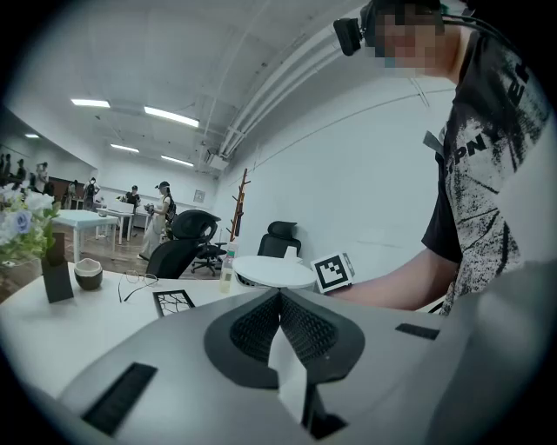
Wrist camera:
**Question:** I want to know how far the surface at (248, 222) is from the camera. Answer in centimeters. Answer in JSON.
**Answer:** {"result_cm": 218.5}

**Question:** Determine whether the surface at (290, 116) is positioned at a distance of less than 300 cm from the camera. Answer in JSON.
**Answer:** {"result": true}

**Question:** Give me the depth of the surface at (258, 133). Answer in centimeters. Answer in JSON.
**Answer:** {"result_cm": 270.9}

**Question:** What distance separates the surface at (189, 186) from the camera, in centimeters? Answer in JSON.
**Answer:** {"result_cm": 479.6}

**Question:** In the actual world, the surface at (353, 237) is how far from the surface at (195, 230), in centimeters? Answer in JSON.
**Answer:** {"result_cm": 93.7}

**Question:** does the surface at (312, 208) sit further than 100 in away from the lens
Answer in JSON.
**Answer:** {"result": false}

